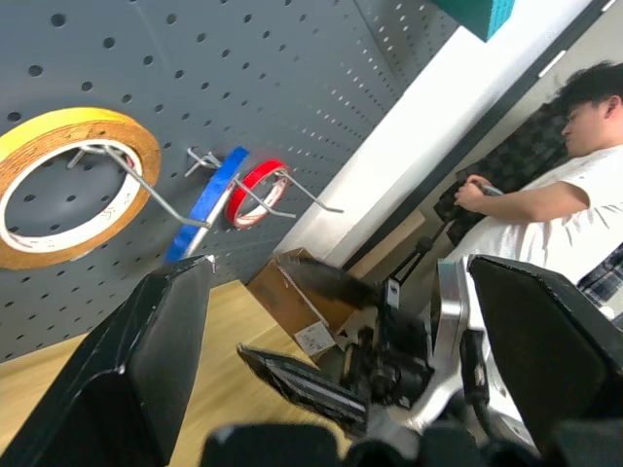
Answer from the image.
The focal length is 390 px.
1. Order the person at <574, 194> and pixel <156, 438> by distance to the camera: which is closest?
Pixel <156, 438>
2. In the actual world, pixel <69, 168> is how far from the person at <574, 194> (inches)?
43 in
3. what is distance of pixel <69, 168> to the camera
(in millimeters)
204 mm
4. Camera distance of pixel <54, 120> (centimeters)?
17 cm
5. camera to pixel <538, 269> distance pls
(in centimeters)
9 cm
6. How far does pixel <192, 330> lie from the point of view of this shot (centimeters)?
9 cm
